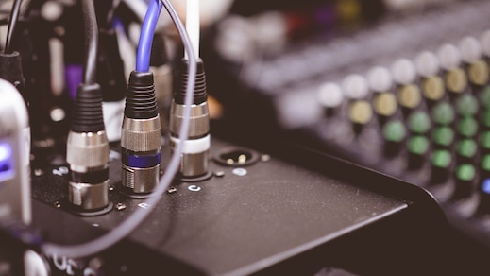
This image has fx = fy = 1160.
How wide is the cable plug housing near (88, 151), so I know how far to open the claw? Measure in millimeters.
18 mm
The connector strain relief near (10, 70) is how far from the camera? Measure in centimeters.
54.0 cm
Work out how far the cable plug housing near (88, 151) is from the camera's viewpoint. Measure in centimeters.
51.3 cm
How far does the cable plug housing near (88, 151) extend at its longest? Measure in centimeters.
5.6 cm
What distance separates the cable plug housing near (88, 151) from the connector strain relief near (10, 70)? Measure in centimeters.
6.0 cm
